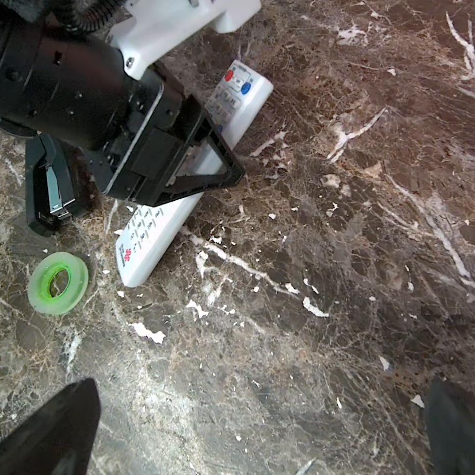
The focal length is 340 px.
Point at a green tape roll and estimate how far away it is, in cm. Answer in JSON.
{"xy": [60, 261], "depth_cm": 30.5}
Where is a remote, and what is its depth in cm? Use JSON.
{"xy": [240, 94], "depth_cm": 23.5}
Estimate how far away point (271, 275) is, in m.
0.273
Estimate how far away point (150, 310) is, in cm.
28.2
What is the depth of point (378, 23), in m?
0.350
